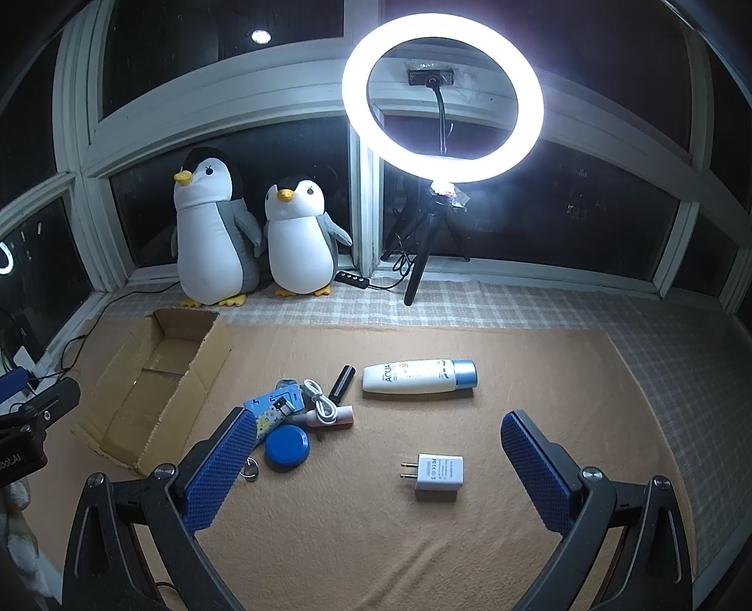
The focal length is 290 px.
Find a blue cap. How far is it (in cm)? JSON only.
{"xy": [466, 374], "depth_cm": 34.6}
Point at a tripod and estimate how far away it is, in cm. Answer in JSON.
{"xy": [440, 208], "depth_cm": 44.2}
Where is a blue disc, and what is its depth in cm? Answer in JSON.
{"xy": [285, 444], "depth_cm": 28.8}
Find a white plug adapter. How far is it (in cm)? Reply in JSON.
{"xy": [440, 472], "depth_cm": 25.7}
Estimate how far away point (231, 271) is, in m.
0.469
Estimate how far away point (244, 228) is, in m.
0.455
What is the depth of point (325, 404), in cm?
31.8
